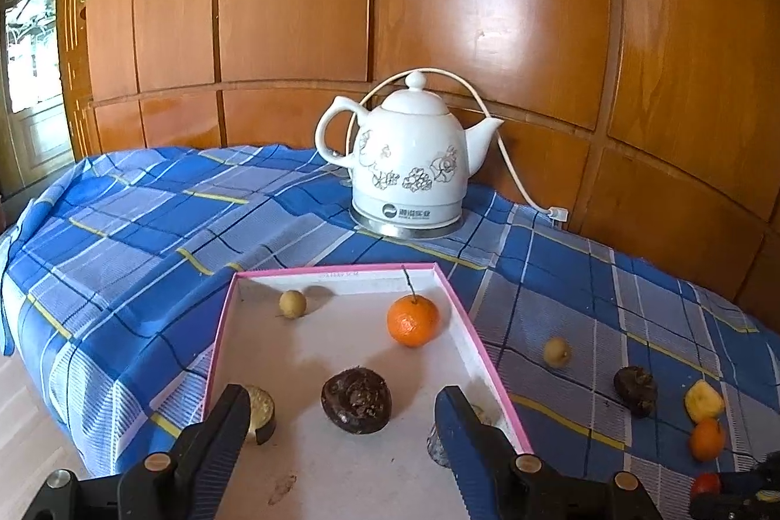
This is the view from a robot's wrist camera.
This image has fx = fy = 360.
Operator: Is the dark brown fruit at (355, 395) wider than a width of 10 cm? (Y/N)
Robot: N
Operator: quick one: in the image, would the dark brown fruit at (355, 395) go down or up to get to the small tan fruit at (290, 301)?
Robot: up
